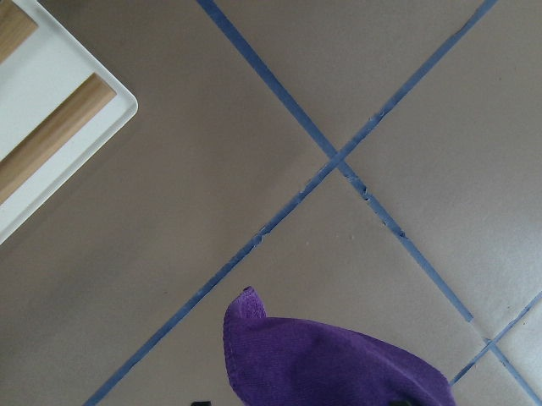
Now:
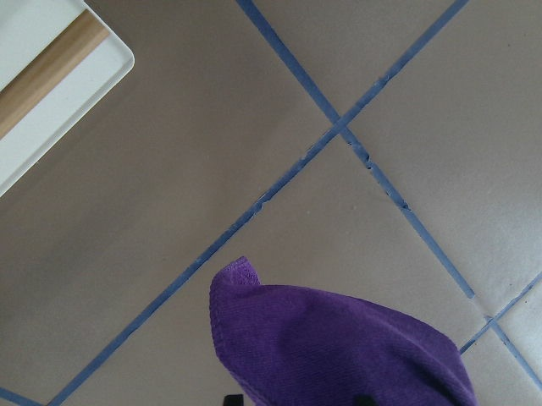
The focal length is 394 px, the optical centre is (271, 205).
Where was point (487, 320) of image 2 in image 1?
[486, 343]
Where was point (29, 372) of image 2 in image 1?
out of view
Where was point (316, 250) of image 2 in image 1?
[315, 280]
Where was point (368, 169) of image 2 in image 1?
[365, 200]
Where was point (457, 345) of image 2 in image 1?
[456, 371]
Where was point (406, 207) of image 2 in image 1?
[403, 236]
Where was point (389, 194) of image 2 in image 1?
[386, 223]
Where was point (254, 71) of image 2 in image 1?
[253, 111]
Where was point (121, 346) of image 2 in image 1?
[124, 378]
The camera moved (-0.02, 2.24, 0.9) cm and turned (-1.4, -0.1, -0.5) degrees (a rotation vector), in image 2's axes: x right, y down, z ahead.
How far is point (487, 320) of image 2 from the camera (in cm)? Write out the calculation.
Match in image 1: (486, 343)
Lens distortion: small
Without the rotation = (486, 343) rotated by (1.4, 0.1, 0.5) degrees = (484, 334)
Shift in y = 334 - 320 = 14 px
Pixels from centre = 334 - 205 = 129 px
Depth = (focal length * move down - pixels from centre * move ahead) / shift = (394 * 2.24 - 129 * 0.9) / 14 = (882.56 - 116.1) / 14 = 766.46 / 14 = 54.7 cm
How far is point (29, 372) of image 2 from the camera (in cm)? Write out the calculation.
Match in image 1: out of view, so can't triangulate
Depth by eye: about 36.4 cm
